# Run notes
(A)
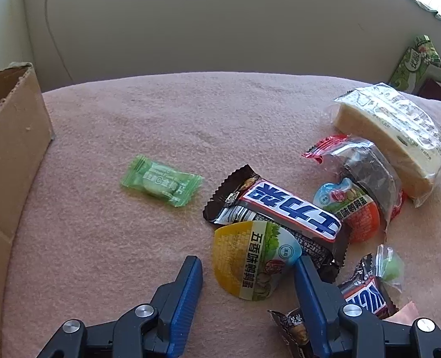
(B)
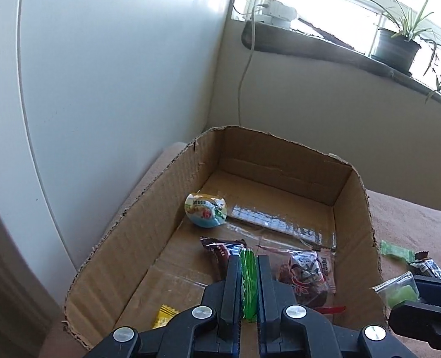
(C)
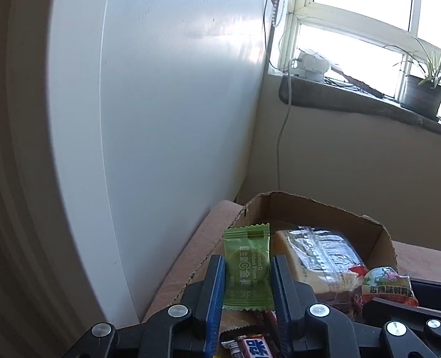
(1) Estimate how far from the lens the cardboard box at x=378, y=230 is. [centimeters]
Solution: 26.6 cm.
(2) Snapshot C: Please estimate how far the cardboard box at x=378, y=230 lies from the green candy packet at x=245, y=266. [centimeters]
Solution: 23.7 cm.
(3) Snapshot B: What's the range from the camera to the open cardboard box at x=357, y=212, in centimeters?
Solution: 21.6 cm.
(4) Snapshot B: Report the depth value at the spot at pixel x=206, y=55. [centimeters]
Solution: 50.8 cm.
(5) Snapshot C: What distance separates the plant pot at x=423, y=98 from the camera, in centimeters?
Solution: 56.5 cm.
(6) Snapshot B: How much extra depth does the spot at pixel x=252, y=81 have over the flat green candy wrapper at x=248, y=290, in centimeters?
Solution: 56.0 cm.
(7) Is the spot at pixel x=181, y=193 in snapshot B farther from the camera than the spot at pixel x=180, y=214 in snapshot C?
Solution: No.
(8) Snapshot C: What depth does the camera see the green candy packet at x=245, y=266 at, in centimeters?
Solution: 11.6 cm.
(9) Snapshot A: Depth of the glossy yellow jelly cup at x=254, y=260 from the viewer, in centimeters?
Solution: 11.3 cm.
